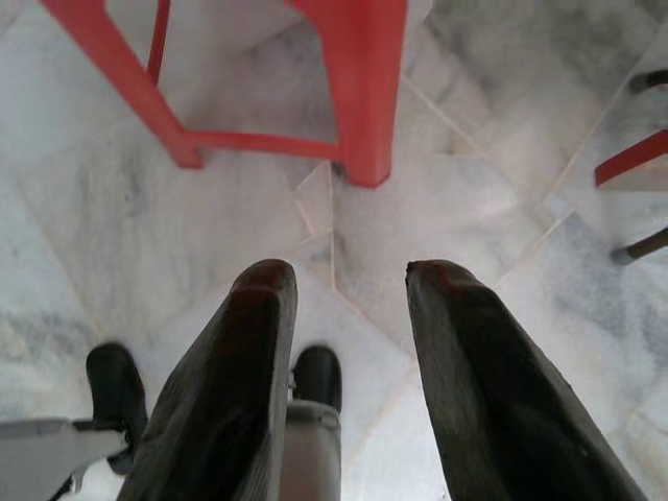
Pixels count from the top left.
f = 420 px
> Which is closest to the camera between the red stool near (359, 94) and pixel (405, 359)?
the red stool near (359, 94)
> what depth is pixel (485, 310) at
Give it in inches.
~2.8 inches
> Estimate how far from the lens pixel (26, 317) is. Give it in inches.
~26.0 inches
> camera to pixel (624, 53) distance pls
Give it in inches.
~25.6 inches
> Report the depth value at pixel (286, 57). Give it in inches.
~26.3 inches
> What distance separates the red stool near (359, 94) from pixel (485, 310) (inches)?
~12.7 inches
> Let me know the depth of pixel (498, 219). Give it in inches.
~25.4 inches
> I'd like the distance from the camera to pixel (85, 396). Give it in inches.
~25.5 inches
